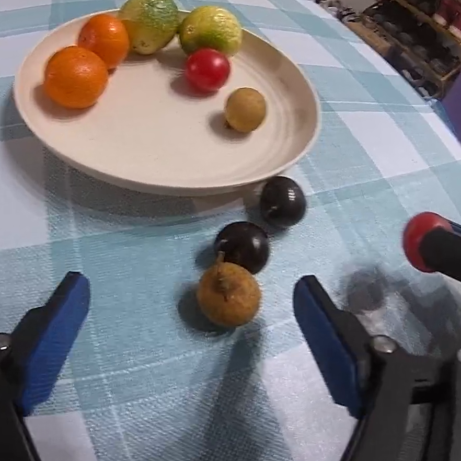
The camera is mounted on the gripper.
Operator: A shout from the camera bounces off each object. Which of the red tomato near (x=207, y=70) or the brown longan sends its echo back slower?
Robot: the red tomato
Operator: Does the brown longan fail to be nearer the camera than the red tomato near (x=207, y=70)?
Robot: no
Operator: Suppose a sheet of paper hides the photo's left half. Would most of the cream plate near (x=157, y=156) be hidden?
Robot: yes
